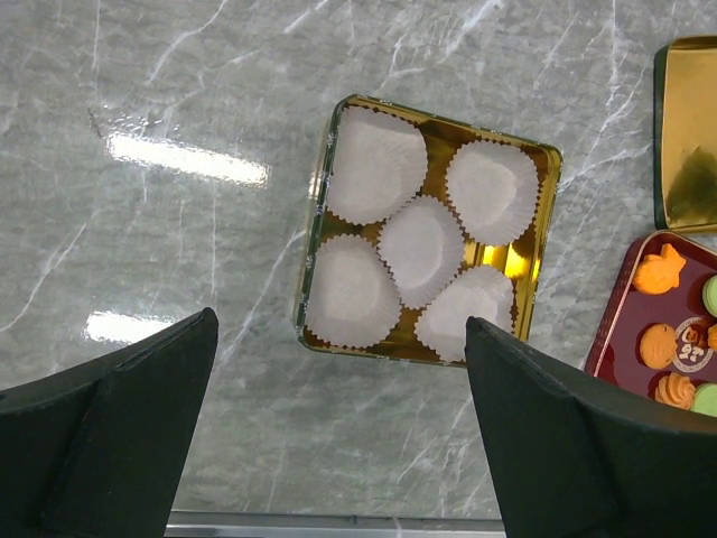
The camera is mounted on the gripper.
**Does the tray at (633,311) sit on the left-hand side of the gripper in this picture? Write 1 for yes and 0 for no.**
0

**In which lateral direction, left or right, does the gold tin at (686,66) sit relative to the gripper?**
Right.

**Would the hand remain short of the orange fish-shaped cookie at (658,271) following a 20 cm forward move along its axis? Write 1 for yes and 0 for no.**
0

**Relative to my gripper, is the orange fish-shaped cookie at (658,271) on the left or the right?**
Right.

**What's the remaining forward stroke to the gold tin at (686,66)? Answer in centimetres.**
About 32 cm.

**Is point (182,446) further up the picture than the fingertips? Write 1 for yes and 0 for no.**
0.

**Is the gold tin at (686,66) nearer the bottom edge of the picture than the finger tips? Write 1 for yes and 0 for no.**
0.

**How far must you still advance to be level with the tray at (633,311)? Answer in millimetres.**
About 153 mm.

